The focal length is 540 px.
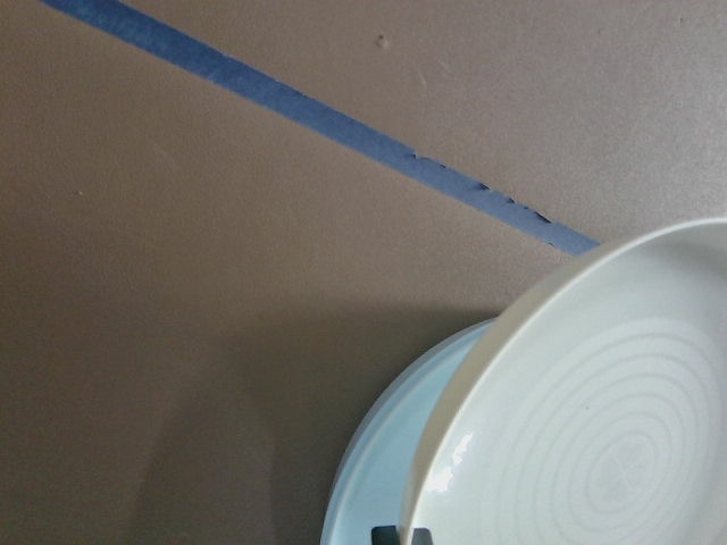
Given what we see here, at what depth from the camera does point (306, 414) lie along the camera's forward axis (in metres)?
0.203

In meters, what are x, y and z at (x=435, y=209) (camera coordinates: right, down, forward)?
(0.028, -0.028, 0.207)

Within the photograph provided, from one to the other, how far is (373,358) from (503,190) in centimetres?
8.5

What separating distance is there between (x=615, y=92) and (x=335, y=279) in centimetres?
14.4

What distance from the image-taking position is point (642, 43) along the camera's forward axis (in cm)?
22.6

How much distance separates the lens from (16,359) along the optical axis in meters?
0.165

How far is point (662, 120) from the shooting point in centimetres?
23.7

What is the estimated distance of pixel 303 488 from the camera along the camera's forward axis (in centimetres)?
20.8

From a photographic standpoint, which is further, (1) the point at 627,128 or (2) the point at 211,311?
(1) the point at 627,128

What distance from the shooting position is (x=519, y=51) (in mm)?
207

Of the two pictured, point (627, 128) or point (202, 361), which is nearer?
point (202, 361)

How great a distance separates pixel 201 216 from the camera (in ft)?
0.580

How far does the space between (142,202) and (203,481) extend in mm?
101

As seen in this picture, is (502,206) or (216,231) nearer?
(216,231)

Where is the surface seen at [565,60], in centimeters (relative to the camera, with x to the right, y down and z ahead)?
(8.1, -8.9, 21.5)

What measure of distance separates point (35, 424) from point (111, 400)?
0.91 inches

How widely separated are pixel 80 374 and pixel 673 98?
0.863 feet

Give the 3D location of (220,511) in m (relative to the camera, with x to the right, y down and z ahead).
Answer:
(-0.053, 0.085, 0.198)

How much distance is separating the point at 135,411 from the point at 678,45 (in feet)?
0.874

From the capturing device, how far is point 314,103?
183 mm

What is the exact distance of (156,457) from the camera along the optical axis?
0.611 ft
